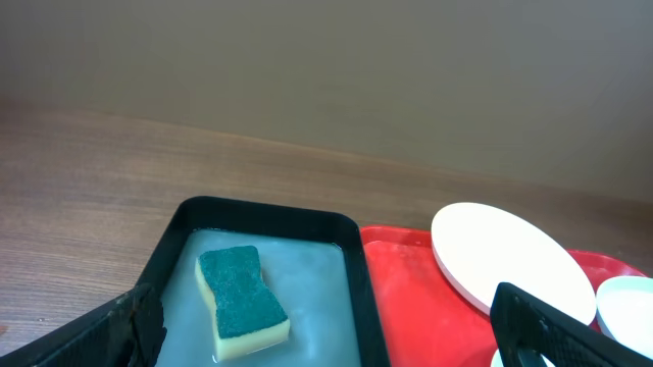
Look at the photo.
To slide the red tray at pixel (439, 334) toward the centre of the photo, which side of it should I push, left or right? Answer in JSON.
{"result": "right"}
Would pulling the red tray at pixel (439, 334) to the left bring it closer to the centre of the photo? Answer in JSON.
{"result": "yes"}
